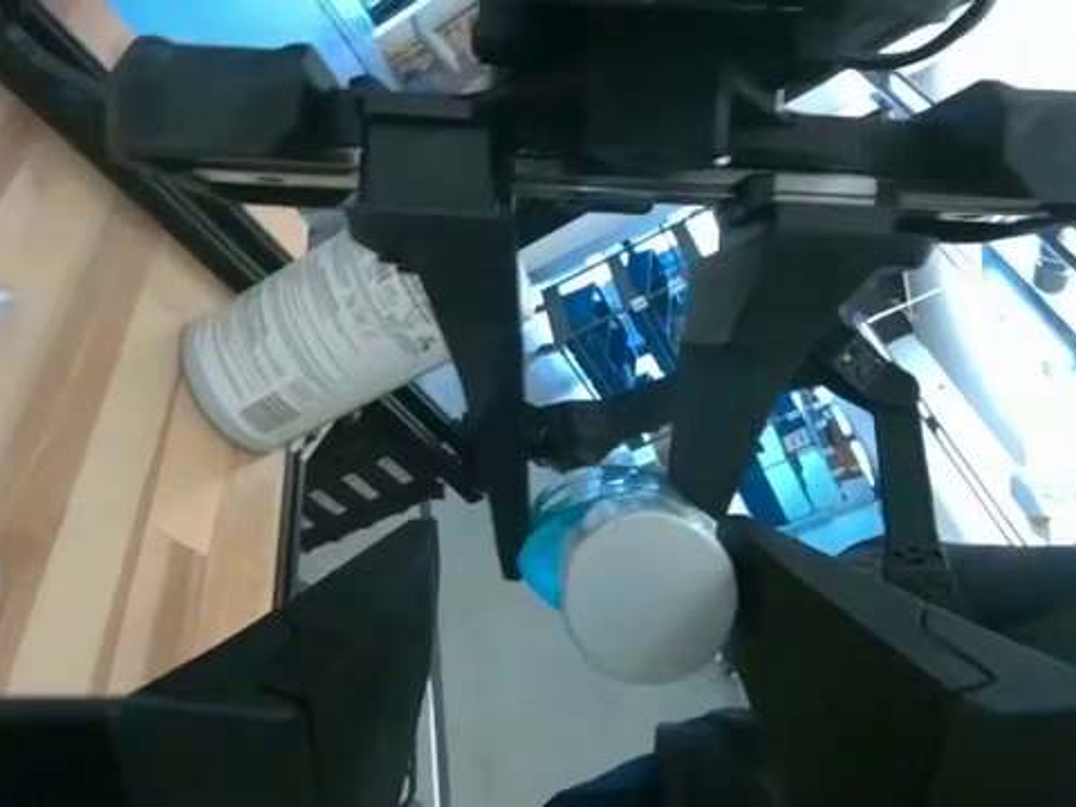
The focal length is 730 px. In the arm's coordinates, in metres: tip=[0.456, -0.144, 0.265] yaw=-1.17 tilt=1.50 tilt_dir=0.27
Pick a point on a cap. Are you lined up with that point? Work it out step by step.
Cap: pixel (646, 595)
Spot straight below the gripper: (587, 537)
Error right in the image ≈ 0.001 m
Error up in the image ≈ -0.015 m
Image right, in the arm's axes = (cos(yaw), sin(yaw)) = (cos(-1.17), sin(-1.17)) = (0.390, -0.921)
Image up, in the arm's axes = (-sin(yaw), cos(yaw)) = (0.921, 0.390)
Move = error right · image right + error up · image up = 0.001 · (0.390, -0.921) + (-0.015) · (0.921, 0.390) = (-0.013, -0.007) m
Goal = tip + move = (0.456, -0.144) + (-0.013, -0.007) = (0.443, -0.151) m
Distance to move = √((-0.013)² + (-0.007)²) = 0.015 m
Lined up (within 0.02 m)? 0.015 < 0.02, so yes
